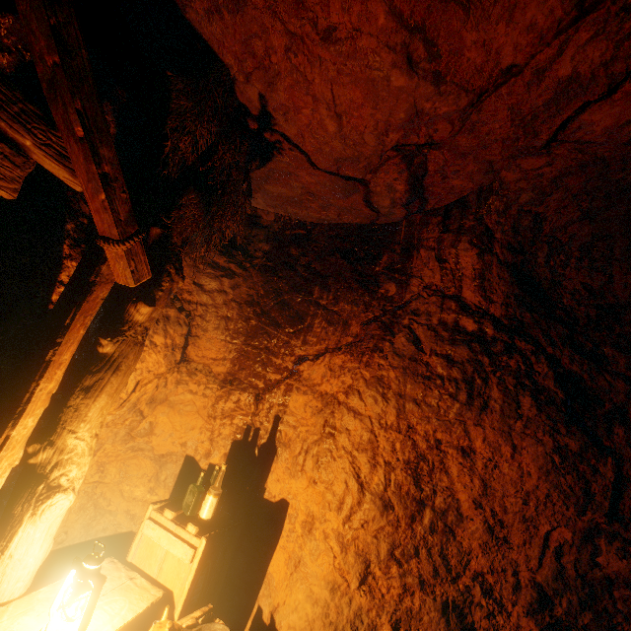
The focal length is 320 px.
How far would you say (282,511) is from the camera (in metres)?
3.28

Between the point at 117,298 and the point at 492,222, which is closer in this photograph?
the point at 117,298

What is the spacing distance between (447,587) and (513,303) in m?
2.55

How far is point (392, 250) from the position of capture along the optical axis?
12.2 feet

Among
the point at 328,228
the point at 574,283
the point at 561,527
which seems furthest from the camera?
the point at 328,228

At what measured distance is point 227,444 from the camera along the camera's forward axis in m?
3.66

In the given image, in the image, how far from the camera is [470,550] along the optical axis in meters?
2.76

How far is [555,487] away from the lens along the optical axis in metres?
2.68

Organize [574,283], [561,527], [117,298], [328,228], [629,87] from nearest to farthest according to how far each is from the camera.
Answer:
1. [629,87]
2. [117,298]
3. [561,527]
4. [574,283]
5. [328,228]

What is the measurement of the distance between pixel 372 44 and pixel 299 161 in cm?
139

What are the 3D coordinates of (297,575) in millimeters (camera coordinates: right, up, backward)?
(-165, -2351, -2855)

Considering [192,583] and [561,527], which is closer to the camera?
[192,583]

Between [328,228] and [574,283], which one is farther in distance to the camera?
[328,228]

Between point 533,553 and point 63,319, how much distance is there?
4.03m

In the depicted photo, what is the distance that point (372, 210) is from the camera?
361cm

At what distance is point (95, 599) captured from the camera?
181 centimetres

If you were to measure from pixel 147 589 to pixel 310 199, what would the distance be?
396 cm

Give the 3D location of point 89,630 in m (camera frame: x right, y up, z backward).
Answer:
(-1.37, -1.91, -1.91)

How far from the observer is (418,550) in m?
2.74

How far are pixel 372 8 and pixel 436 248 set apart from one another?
6.39 feet

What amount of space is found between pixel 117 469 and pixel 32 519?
170 centimetres

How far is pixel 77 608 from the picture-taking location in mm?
1872

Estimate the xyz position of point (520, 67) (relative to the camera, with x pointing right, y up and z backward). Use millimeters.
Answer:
(1180, 1431, -1820)
